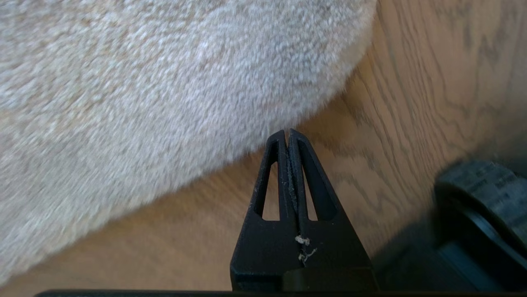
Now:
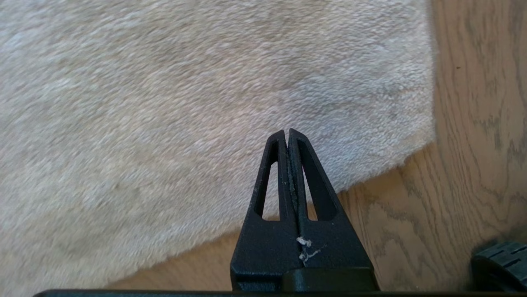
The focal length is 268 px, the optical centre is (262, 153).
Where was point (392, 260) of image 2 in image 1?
[347, 202]
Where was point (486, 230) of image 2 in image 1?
[450, 151]
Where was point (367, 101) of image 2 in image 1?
out of view
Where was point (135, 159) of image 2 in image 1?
out of view
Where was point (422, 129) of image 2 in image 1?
[363, 28]
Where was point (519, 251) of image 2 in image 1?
[485, 170]
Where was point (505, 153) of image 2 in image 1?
[475, 54]
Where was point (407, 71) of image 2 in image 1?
out of view
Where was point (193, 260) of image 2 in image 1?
[92, 249]
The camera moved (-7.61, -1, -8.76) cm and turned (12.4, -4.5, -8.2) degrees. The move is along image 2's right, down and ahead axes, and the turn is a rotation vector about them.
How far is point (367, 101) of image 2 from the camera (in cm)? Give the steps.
In image 1: out of view, so can't triangulate
Depth by eye ≈ 26.9 cm
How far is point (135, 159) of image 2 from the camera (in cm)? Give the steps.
In image 1: out of view, so can't triangulate
Depth by eye ≈ 26.0 cm
